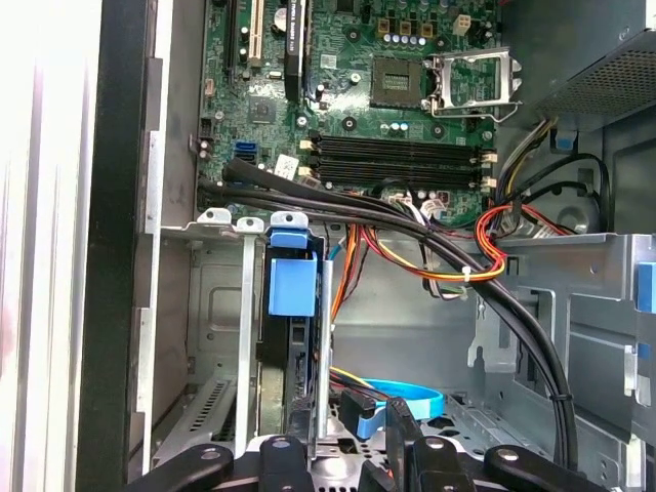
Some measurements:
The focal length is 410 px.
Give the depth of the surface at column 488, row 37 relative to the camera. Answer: 338mm
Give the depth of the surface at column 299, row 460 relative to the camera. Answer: 98mm
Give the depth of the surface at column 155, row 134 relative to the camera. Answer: 174mm
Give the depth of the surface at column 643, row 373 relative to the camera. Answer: 186mm
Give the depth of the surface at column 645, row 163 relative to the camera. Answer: 318mm
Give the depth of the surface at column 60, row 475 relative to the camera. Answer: 330mm
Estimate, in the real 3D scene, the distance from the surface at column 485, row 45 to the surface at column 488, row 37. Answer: 7mm
